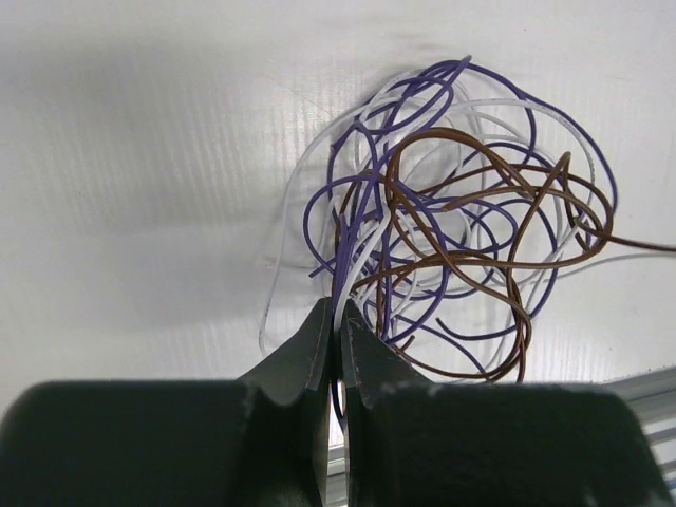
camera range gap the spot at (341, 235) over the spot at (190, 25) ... 3.0 centimetres
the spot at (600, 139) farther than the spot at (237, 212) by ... 2.8 centimetres
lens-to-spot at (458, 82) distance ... 17.1 centimetres
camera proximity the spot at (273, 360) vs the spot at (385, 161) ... the spot at (273, 360)
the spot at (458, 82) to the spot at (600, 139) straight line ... 8.3 centimetres
